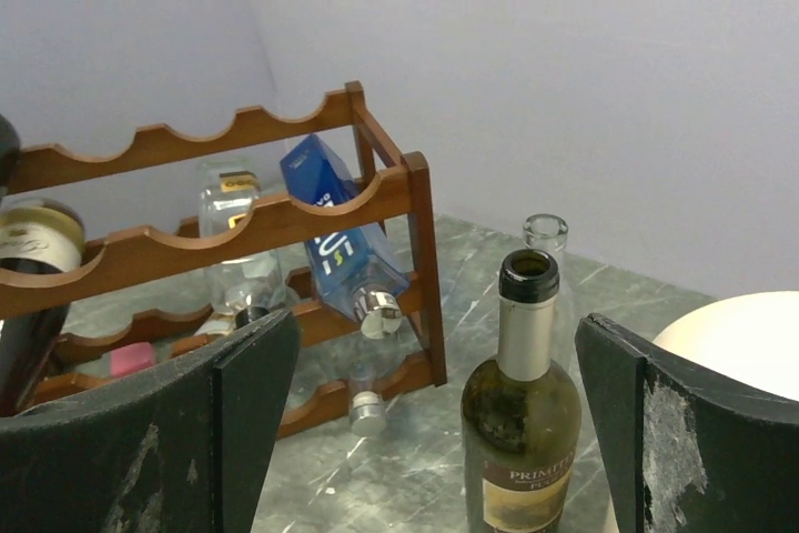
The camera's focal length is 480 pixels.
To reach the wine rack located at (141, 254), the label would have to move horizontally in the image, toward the left.
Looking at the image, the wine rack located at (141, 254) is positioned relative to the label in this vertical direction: up.
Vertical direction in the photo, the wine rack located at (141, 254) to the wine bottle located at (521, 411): down.
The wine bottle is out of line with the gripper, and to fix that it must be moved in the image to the left.
